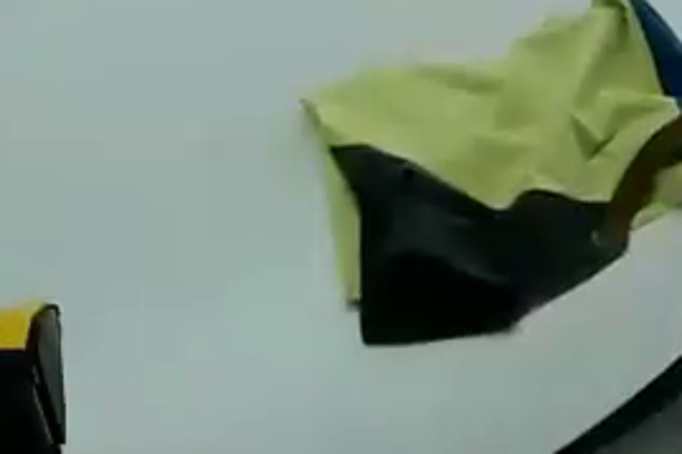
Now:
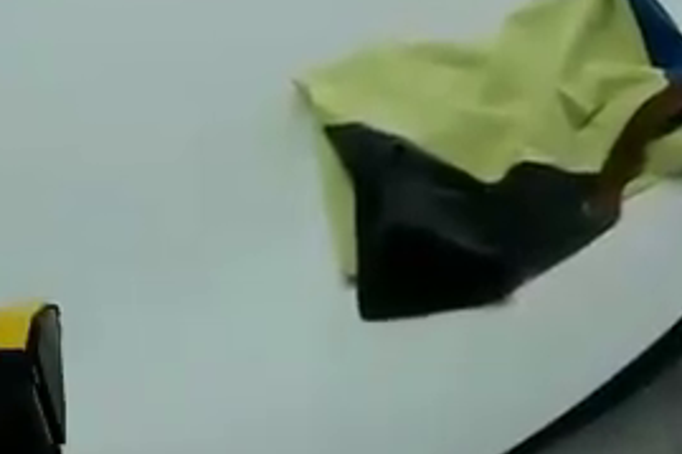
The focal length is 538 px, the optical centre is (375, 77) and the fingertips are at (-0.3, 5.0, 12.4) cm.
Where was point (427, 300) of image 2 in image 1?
[432, 327]
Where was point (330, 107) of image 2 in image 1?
[337, 128]
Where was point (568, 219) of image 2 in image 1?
[577, 248]
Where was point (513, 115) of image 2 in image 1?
[525, 141]
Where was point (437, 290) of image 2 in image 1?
[443, 317]
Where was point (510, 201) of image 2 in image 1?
[520, 229]
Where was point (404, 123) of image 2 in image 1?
[413, 146]
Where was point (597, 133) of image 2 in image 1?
[608, 161]
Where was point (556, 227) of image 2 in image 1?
[565, 255]
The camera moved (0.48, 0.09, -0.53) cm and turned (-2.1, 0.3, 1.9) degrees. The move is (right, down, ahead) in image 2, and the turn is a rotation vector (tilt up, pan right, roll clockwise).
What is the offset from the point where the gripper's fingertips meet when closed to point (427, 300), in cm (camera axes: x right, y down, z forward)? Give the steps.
Same point in image 1: (432, 327)
Lens distortion: too large to triangulate
Depth ~ 28.1 cm
Right of the camera ~ 2.9 cm
Down from the camera ~ 12.4 cm
Offset = (right, down, depth) - fingertips = (2.9, 12.4, 28.1) - (-0.3, 5.0, 12.4) = (3.2, 7.4, 15.7) cm
Between the fingers? no
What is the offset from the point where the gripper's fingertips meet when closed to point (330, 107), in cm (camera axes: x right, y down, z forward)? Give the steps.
Same point in image 1: (337, 128)
Lens distortion: small
With the camera's turn undone = (337, 128) rotated by (2.1, -0.3, -1.9) degrees = (336, 109)
Shift in x = 336 - 330 = 6 px, too small to triangulate
Depth ~ 37.0 cm
Right of the camera = (x - centre x) * depth / focal length = (330 - 375) * 37.0 / 538 = -3.1 cm
Down from the camera = (y - centre y) * depth / focal length = (107 - 77) * 37.0 / 538 = 2.1 cm
Offset = (right, down, depth) - fingertips = (-3.1, 2.1, 37.0) - (-0.3, 5.0, 12.4) = (-2.8, -2.9, 24.6) cm
Between the fingers? no
